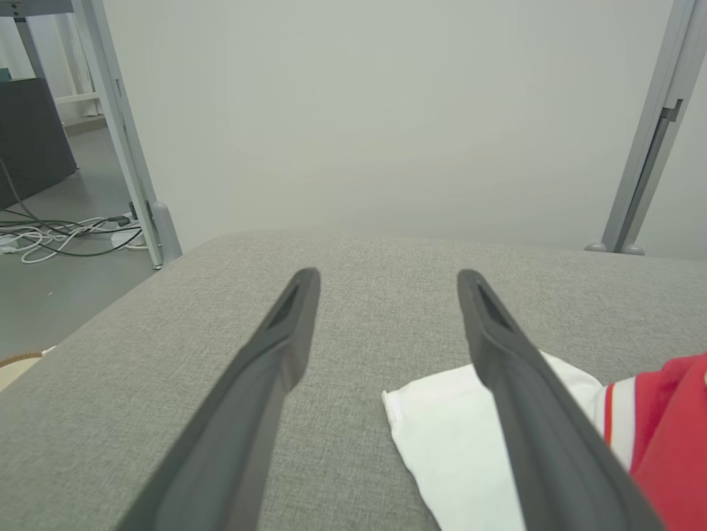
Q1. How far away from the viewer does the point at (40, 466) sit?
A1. 8.3 inches

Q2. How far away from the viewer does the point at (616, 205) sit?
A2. 23.0 inches

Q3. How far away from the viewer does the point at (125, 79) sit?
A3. 29.5 inches

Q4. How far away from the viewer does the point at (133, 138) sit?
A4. 32.6 inches

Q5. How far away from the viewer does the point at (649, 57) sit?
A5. 18.4 inches

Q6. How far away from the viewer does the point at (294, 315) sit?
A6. 3.4 inches

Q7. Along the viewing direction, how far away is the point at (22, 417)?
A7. 9.7 inches

